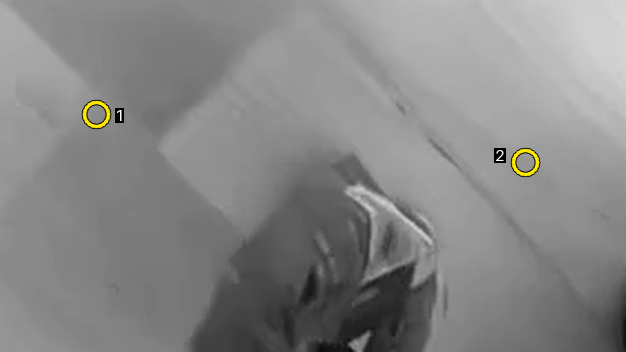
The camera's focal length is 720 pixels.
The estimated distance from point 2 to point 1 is 0.095 m.
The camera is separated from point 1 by 0.156 m.
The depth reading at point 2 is 0.161 m.
